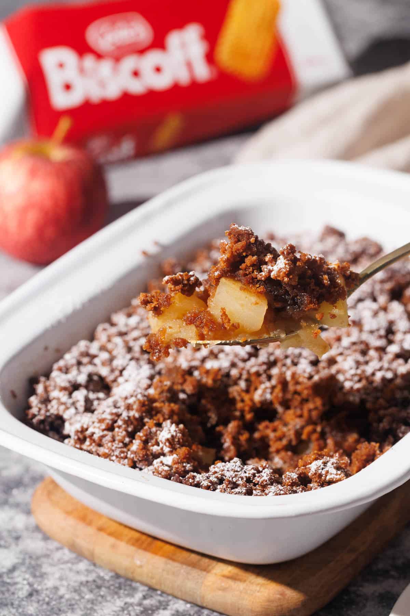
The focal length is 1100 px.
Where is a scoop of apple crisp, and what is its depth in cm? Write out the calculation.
Position in the image: (250, 298)
Opposite edges: (149, 311), (355, 283)
Size in the image = sqrt((355 - 149)^2 + (311 - 283)^2) = 208 px
Physical size: about 7.2 cm
Distance = focal length * physical size / size in the image = 1100 * 7.2 / 208 = 38.1 cm
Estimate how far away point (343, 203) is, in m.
0.502
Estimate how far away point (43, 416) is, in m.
0.407
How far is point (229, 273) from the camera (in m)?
0.380
